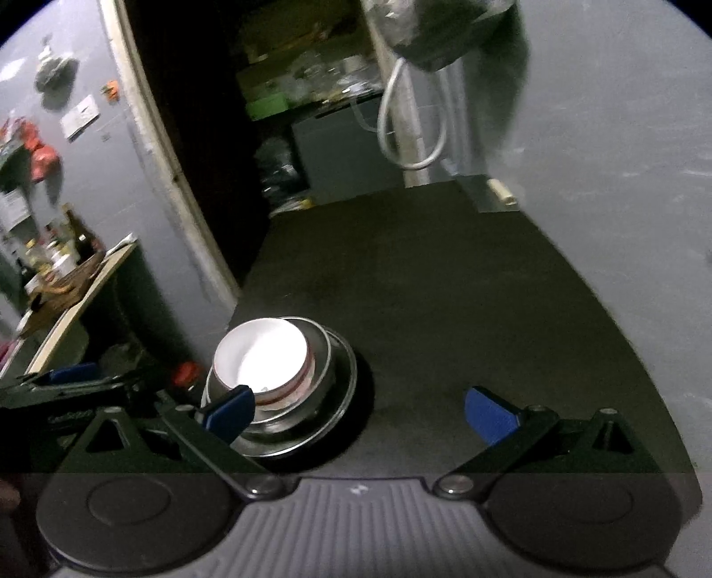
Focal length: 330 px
Which is the closer of the two, the point at 584,432 or the point at 501,387?
Answer:
the point at 584,432
What's the z-distance of the point at 304,72 from the camera? (in meters)
Answer:
1.620 m
What's the straight distance from the point at 501,387 over to the point at 405,101? (in meters)
Answer:
0.784 m
How much more distant from the viewpoint is the point at 405,101 than the point at 255,335? (in meters)
Answer:
0.451 m
what's the real distance the point at 603,271 to the point at 304,72
(in meters)
Answer:
2.020 m
hey which is further back, the point at 603,271 or the point at 362,59
Answer:
the point at 362,59
